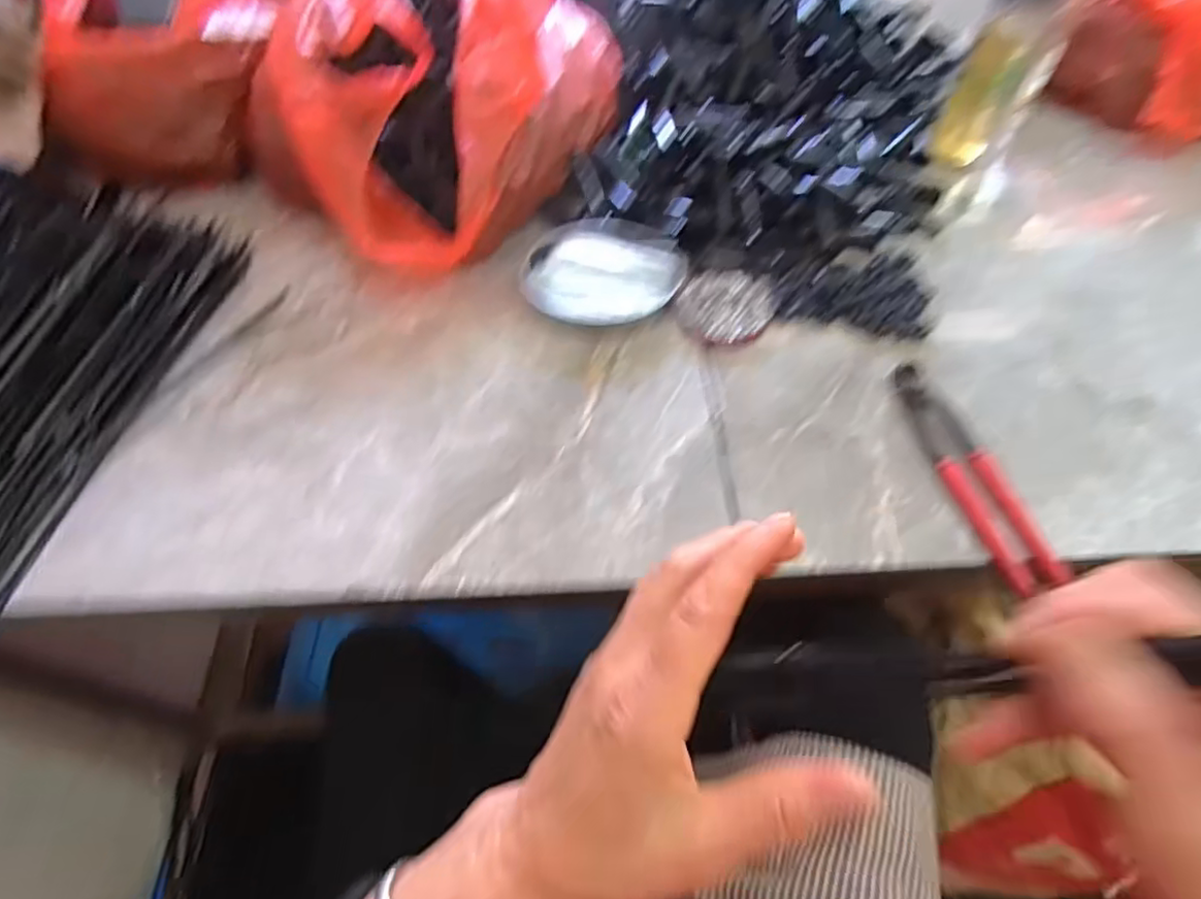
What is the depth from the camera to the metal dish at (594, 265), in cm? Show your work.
Edge pixels: (522, 272), (687, 272)
Actual span across the view ≈ 15.1 cm
Span in the image = 687 − 522 = 165 px
Focal length ≈ 660 px
Depth = focal length × actual span / span in the image = 660 × 15.1 / 165 = 60.4 cm
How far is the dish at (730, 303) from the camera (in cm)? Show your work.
Edge pixels: (672, 307), (776, 307)
Actual span across the view ≈ 9.3 cm
Span in the image = 776 − 672 = 104 px
Depth = focal length × actual span / span in the image = 660 × 9.3 / 104 = 59.0 cm
